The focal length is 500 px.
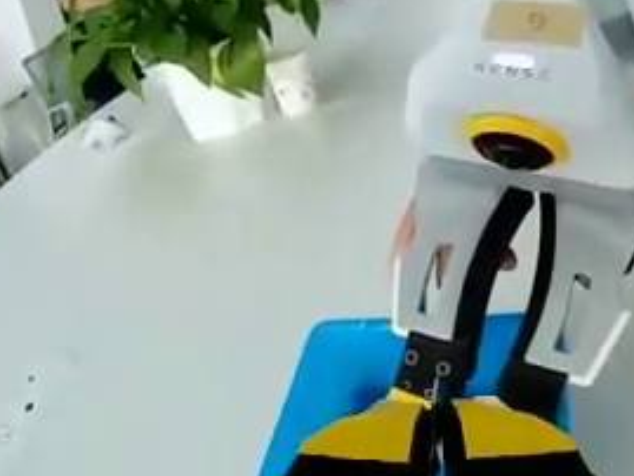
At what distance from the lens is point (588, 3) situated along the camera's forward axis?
0.103 meters

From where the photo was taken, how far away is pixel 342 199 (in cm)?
44.6

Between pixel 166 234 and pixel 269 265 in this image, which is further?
pixel 166 234

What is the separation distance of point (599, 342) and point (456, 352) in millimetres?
49

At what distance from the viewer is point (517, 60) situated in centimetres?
10.4

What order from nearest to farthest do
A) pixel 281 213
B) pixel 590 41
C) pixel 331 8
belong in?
pixel 590 41, pixel 281 213, pixel 331 8

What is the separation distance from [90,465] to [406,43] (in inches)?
30.52

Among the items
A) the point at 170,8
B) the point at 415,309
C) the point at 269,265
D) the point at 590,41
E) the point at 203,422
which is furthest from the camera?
the point at 170,8

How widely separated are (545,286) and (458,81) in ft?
0.260

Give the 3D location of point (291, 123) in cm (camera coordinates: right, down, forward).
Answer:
(-3.6, -14.7, 63.9)

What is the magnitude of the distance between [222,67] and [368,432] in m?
0.524

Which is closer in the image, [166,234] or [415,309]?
[415,309]

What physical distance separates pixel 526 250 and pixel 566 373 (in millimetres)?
191

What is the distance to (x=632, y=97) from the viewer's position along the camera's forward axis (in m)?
0.106

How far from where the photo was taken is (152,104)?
38.39 inches

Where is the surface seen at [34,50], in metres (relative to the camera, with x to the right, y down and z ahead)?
(-1.730, -0.998, 2.449)

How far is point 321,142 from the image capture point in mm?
559

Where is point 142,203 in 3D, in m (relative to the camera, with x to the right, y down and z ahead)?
(-0.212, -0.036, 0.576)

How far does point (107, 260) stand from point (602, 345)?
46.7 centimetres

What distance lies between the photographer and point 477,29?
0.111 m

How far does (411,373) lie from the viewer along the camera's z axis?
0.554 ft

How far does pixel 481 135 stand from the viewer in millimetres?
119
